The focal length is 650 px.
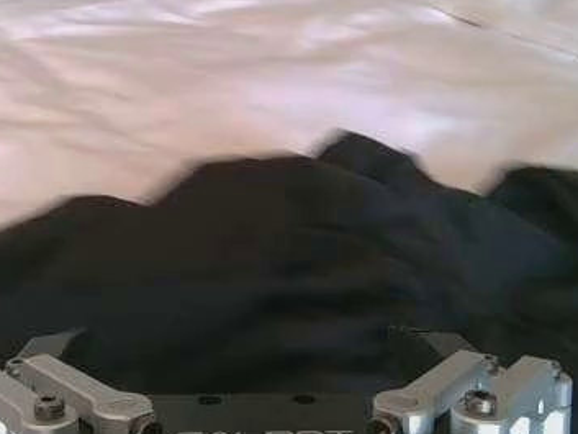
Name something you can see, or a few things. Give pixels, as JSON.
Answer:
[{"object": "coat", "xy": [305, 264]}]

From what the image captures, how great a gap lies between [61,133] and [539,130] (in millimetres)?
422

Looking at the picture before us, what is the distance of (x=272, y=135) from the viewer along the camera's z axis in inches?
23.15

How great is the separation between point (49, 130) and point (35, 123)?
0.094 feet

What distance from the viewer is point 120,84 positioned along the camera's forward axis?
0.680m

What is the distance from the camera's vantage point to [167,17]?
39.16 inches

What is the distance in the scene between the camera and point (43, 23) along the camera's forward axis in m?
0.923

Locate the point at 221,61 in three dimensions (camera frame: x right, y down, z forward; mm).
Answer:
(-79, -182, 746)

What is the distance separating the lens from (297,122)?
1.998 ft

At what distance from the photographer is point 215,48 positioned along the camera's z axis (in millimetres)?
807

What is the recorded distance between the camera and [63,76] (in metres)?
0.723

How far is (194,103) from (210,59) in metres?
0.144

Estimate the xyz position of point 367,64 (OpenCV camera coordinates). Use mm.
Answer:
(86, -171, 732)

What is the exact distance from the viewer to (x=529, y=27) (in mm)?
842

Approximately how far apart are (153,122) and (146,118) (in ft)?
0.035
